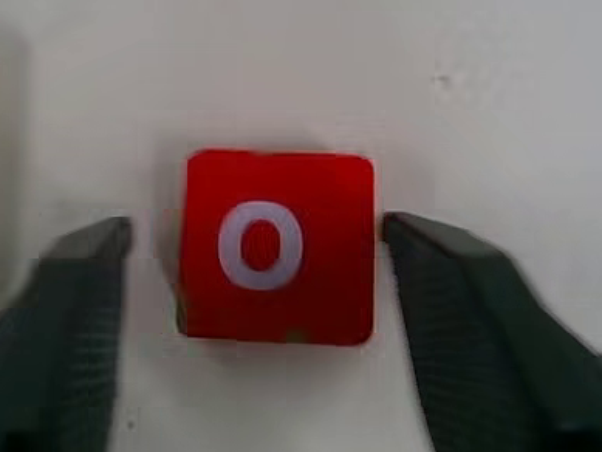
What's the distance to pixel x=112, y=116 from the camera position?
Roughly 4.3 in.
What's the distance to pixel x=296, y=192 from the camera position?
Roughly 4.1 in.
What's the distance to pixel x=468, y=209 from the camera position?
Roughly 4.6 in.
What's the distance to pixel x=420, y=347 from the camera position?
Roughly 3.6 in.
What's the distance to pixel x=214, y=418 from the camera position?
Roughly 4.2 in.
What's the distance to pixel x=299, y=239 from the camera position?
Roughly 4.0 in.
